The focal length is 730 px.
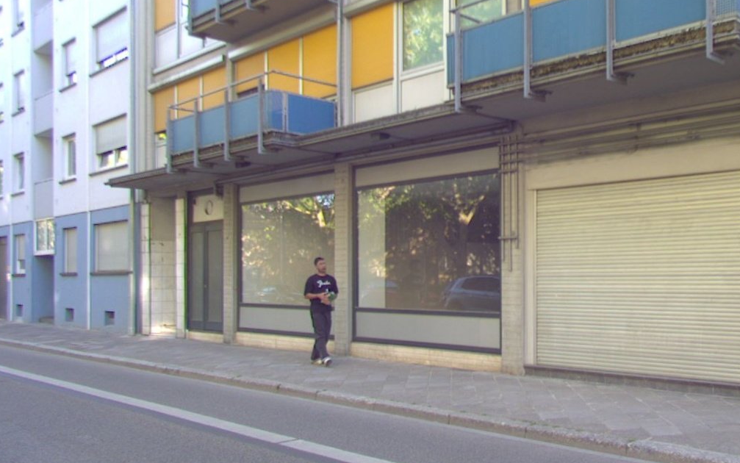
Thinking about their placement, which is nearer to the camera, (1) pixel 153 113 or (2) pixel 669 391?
(2) pixel 669 391

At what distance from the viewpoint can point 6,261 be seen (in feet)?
98.6

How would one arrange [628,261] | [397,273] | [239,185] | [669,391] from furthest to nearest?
[397,273] → [239,185] → [628,261] → [669,391]

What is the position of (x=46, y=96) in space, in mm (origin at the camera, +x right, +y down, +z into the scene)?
(-10825, -4421, 27359)

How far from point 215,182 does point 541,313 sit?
29.9 feet

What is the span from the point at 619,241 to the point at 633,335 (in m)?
1.19

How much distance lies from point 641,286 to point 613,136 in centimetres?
192

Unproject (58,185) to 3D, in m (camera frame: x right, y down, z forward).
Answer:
(-9.52, -1.35, 24.77)

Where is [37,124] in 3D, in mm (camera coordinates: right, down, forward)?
(-10838, -3410, 26669)

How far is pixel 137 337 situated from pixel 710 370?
15.3 metres

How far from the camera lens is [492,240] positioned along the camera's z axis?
21.8 m

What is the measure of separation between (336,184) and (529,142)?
172 inches

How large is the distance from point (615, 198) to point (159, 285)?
13.5 meters

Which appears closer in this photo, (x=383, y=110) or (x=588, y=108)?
(x=588, y=108)

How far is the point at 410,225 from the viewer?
19.6 m

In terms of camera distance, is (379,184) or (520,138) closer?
(520,138)

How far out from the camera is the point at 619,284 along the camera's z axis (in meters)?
9.08

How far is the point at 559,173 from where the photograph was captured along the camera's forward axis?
9846mm

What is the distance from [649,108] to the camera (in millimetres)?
8719

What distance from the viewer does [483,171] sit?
1098 centimetres

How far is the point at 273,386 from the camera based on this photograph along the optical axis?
425 inches

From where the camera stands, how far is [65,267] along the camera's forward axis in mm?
24458

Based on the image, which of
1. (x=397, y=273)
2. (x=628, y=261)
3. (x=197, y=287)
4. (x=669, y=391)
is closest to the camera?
(x=669, y=391)
